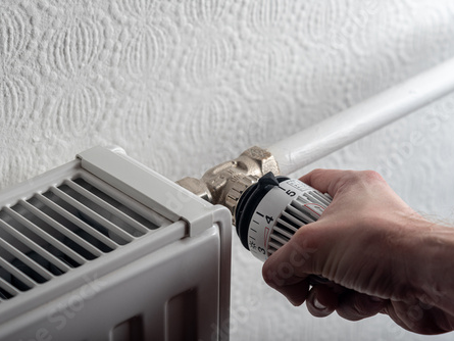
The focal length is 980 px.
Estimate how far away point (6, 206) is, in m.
0.609
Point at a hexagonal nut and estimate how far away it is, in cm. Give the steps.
Position in the image: (262, 160)
Edges: (246, 149), (279, 173)
Apparent size = sqrt((279 - 246)**2 + (173 - 149)**2) = 41 px
Real size ~ 3.0 cm
Depth = focal length * real size / apparent size = 980 * 3.0 / 41 = 71.7 cm
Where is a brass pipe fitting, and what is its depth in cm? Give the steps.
Position in the image: (232, 178)
Edges: (196, 194), (273, 158)
Apparent size = sqrt((273 - 196)**2 + (194 - 158)**2) = 85 px
Real size ~ 6.0 cm
Depth = focal length * real size / apparent size = 980 * 6.0 / 85 = 69.2 cm
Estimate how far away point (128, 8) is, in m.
0.691
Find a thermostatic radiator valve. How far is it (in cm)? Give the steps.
Position in the image: (275, 212)
Edges: (239, 236), (314, 189)
Apparent size = sqrt((314 - 239)**2 + (236 - 189)**2) = 89 px
Real size ~ 5.7 cm
Depth = focal length * real size / apparent size = 980 * 5.7 / 89 = 62.8 cm
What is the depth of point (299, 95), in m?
0.846
